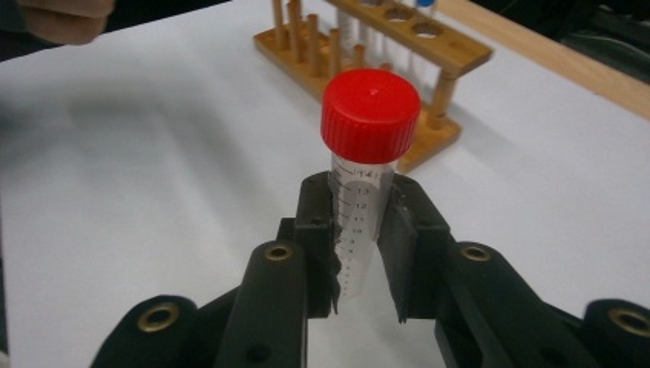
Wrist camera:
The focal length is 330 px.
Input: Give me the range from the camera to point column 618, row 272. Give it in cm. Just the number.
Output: 21.4
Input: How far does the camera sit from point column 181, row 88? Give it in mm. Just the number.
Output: 341
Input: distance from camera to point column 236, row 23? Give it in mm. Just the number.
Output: 422
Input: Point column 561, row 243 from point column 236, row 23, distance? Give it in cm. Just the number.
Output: 41.6
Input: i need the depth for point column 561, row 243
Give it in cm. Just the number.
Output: 22.8
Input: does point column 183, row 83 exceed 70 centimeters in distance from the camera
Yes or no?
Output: No
